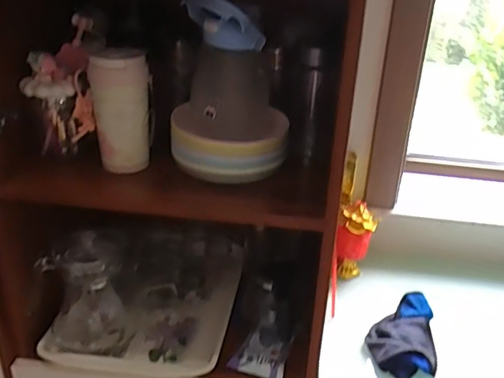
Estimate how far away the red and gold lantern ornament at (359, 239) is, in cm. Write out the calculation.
Endpoints: (362, 201), (346, 280)
Physical span ≈ 17.0 cm
Span in pixels = √((362 − 346)² + (280 − 201)²) = 81 px
Focal length ≈ 500 px
Depth = focal length × physical span / span in pixels = 500 × 17.0 / 81 = 104.9 cm
